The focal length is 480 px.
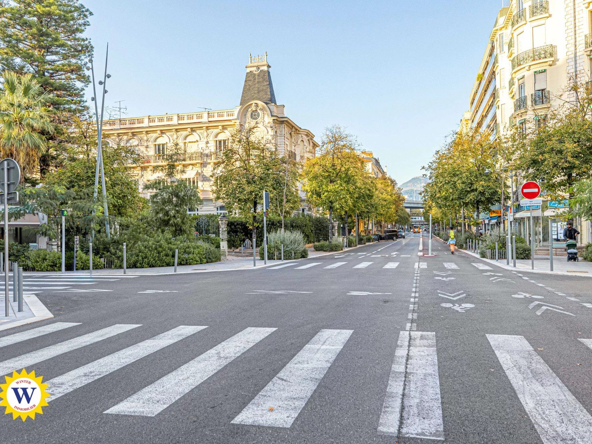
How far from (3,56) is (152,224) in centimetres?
1644

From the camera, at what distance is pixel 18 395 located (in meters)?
4.37

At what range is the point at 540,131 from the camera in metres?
25.3

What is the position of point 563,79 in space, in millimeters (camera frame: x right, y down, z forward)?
(18420, -9807, 33164)

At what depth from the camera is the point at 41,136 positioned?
2694 cm

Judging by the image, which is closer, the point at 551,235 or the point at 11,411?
the point at 11,411

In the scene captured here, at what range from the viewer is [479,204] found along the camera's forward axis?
36.1 meters

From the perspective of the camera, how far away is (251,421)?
3.63m

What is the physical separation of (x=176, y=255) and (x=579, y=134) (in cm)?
2026

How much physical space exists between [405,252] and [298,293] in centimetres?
2443

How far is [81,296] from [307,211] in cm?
4722

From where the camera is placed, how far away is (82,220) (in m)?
20.5

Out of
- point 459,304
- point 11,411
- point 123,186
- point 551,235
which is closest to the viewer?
point 11,411

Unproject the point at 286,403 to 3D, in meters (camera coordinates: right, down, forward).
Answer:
(-0.08, 1.49, 3.98)

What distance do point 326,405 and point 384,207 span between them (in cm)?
6197

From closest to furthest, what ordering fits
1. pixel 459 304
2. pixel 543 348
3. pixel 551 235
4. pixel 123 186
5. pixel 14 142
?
pixel 543 348, pixel 459 304, pixel 551 235, pixel 14 142, pixel 123 186

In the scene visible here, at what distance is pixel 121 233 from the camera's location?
22.8 metres

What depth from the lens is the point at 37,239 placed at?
914 inches

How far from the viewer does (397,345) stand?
6007 mm

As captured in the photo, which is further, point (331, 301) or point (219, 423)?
point (331, 301)

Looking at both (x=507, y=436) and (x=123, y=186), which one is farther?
(x=123, y=186)

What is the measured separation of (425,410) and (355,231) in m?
65.5

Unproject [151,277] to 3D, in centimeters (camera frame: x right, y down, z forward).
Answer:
(-499, 191, 1682)
